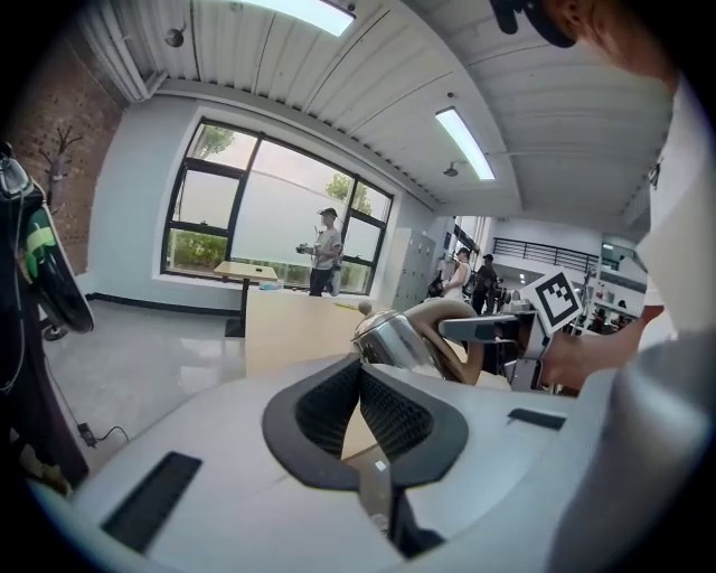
kettle position in the image = (392, 336)
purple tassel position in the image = Purple tassel not visible.
